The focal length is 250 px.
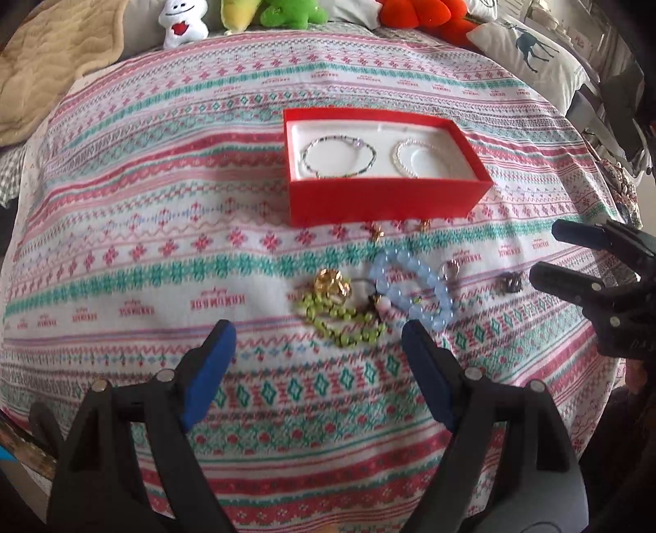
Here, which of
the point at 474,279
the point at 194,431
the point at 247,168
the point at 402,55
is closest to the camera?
the point at 194,431

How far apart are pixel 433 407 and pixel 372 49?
19.64 inches

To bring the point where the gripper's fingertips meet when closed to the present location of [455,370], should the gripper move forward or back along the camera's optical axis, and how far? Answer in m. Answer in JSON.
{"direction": "back", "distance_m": 0.057}

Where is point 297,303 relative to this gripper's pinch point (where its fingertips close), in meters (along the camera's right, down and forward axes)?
(-0.014, -0.003, 0.046)

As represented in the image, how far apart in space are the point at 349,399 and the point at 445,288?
117 millimetres

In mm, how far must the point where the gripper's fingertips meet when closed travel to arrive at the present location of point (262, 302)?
53

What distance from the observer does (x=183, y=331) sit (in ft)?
0.51

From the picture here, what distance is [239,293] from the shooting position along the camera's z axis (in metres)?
0.17

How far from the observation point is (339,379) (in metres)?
0.16

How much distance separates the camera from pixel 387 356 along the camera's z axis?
0.17m

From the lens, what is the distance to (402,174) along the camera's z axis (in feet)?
0.65

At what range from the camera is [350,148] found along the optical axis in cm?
20.1

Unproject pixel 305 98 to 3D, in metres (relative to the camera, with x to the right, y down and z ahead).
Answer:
(-0.014, -0.190, 0.258)

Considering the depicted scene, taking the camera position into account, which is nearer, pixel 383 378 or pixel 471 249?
pixel 383 378

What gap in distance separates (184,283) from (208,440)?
0.371 ft

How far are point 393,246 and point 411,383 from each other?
10.9 cm

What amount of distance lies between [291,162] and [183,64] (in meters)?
0.34

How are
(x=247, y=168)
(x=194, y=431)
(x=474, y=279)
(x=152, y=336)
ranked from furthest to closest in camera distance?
(x=247, y=168) → (x=474, y=279) → (x=152, y=336) → (x=194, y=431)

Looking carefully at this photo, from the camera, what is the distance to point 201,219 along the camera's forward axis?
0.620ft

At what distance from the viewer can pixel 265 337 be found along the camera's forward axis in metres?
0.16

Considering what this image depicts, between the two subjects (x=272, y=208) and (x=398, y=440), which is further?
(x=272, y=208)

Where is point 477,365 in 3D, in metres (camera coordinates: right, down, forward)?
(0.128, 0.085, 0.159)

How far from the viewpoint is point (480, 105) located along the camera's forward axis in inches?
12.90

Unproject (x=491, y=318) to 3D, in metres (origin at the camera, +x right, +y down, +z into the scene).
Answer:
(0.152, 0.052, 0.177)

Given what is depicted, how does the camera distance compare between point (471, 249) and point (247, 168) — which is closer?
point (471, 249)

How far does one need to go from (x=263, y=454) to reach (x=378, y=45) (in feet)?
1.91

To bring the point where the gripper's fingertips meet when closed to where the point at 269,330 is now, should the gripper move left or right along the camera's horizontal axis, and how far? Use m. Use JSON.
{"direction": "left", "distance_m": 0.031}
